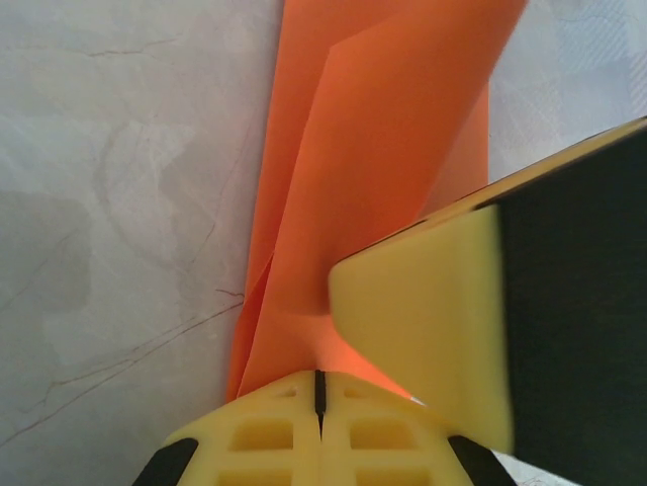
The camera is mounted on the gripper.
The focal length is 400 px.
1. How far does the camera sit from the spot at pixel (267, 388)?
around 3.2 in
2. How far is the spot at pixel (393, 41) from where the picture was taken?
around 4.4 in
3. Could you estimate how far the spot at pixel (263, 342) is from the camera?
around 3.4 in
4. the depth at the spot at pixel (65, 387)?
around 2.6 in
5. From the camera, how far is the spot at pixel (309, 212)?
around 3.7 in
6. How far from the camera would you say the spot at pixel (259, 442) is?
around 2.8 in
